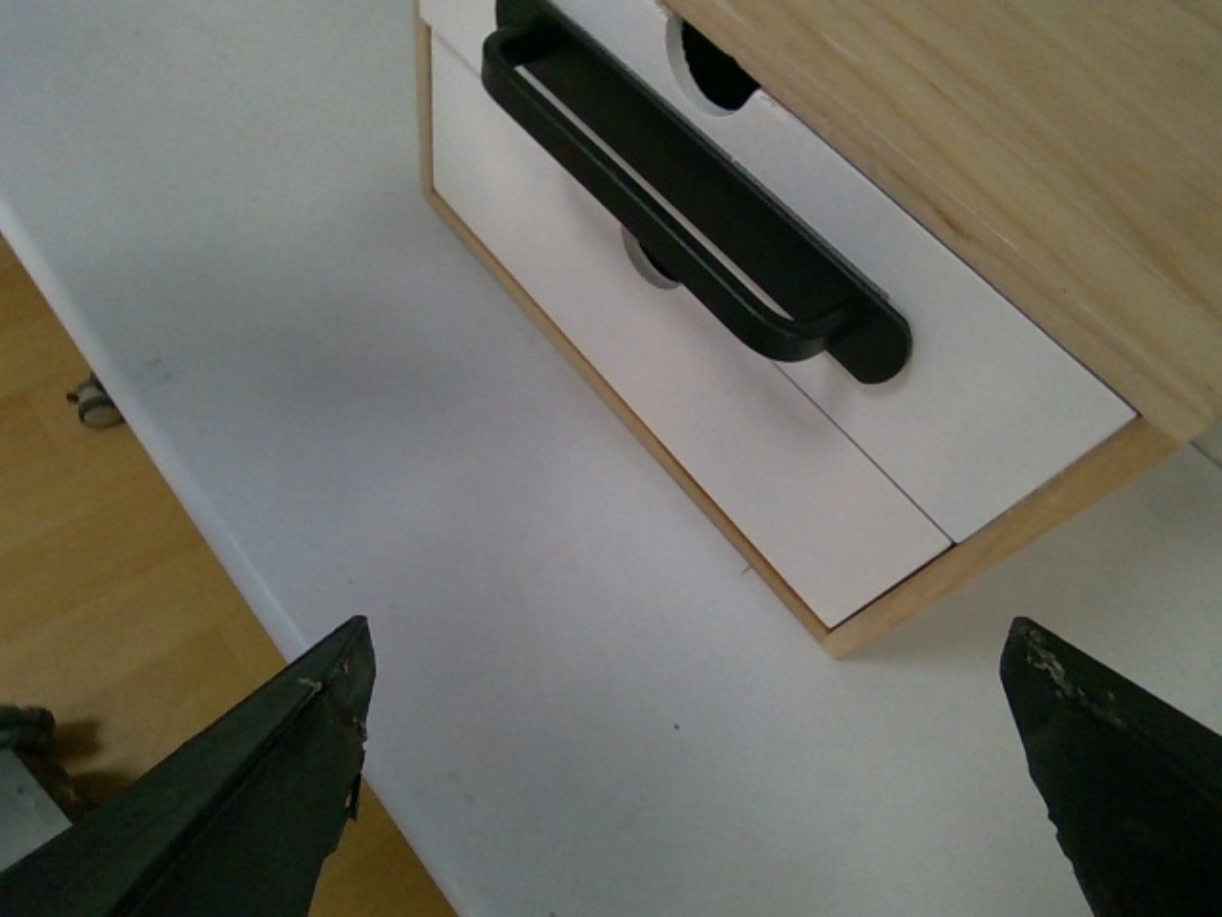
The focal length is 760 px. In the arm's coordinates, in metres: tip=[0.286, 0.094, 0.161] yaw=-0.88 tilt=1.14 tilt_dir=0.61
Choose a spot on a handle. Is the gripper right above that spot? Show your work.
Handle: at (686, 191)
Spot straight below the gripper: (514, 871)
Error right in the picture ≈ 0.026 m
Error up in the picture ≈ 0.181 m
Picture right, in the arm's axes = (cos(yaw), sin(yaw)) = (cos(-0.88), sin(-0.88)) = (0.637, -0.771)
Picture up, in the arm's axes = (-sin(yaw), cos(yaw)) = (0.771, 0.637)
Move = error right · picture right + error up · picture up = 0.026 · (0.637, -0.771) + 0.181 · (0.771, 0.637) = (0.156, 0.095) m
New position = tip + move = (0.286, 0.094) + (0.156, 0.095) = (0.442, 0.189) m
Distance to move = √(0.156² + 0.095²) = 0.183 m
Lined up (within 0.02 m)? 0.183 ≥ 0.02, so no
